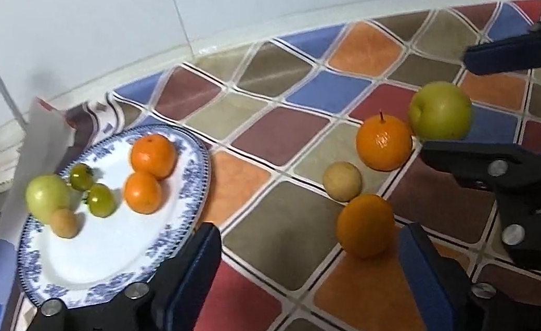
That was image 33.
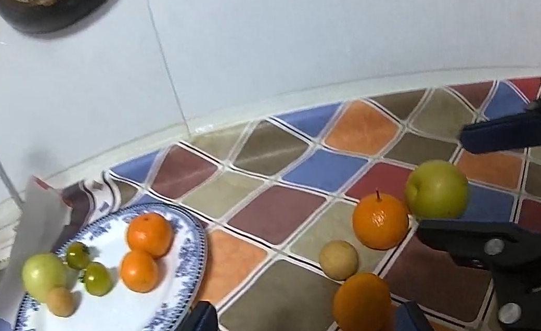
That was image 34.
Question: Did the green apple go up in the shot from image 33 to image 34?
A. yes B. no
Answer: B

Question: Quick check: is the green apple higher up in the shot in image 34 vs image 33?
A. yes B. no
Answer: B

